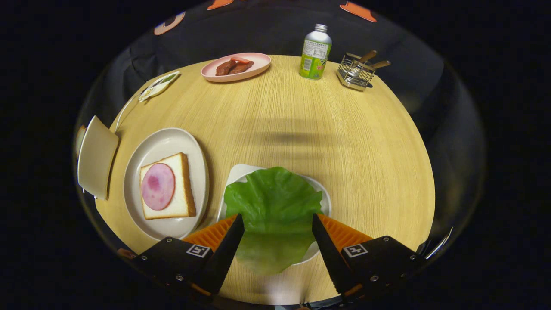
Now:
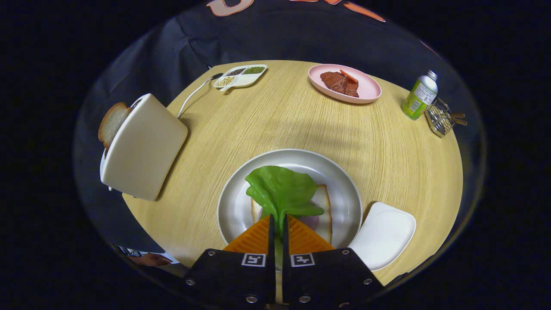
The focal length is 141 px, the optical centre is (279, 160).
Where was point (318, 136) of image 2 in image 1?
[192, 116]
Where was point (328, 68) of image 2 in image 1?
[226, 59]
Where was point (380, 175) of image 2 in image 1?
[249, 134]
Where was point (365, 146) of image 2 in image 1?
[235, 112]
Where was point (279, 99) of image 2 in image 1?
[176, 96]
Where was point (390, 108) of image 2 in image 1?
[282, 75]
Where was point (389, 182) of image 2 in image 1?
[263, 139]
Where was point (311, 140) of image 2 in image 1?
[186, 121]
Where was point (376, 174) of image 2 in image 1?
[244, 134]
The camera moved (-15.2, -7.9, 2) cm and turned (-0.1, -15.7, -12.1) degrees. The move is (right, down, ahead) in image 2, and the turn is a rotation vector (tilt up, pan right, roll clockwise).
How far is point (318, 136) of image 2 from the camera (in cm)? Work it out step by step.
Same point in image 1: (192, 116)
Lens distortion: too large to triangulate
Depth by eye ≈ 24.9 cm
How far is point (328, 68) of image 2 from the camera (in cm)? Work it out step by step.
Same point in image 1: (226, 59)
Lens distortion: too large to triangulate
Depth by eye ≈ 33.1 cm
